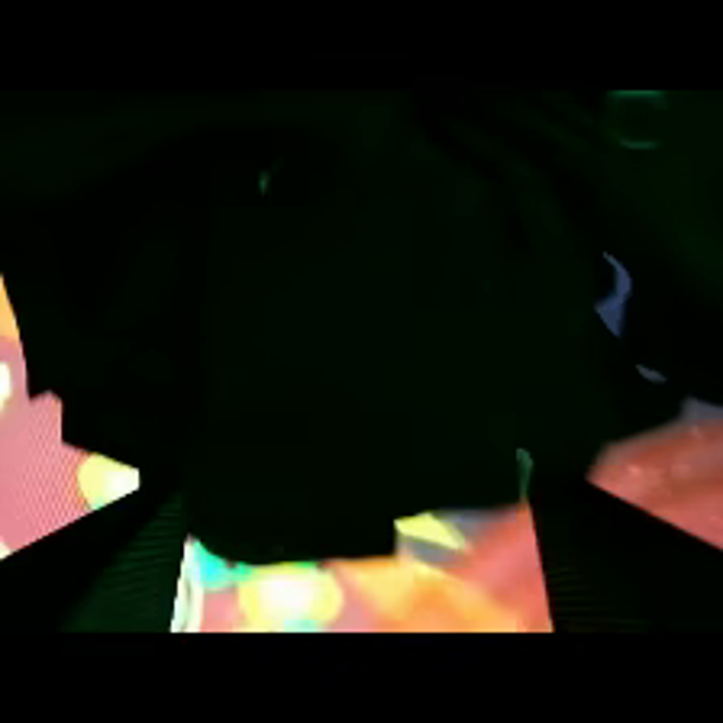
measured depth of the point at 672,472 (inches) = 11.9
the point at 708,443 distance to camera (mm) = 307
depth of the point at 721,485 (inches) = 12.0
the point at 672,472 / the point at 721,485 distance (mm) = 21
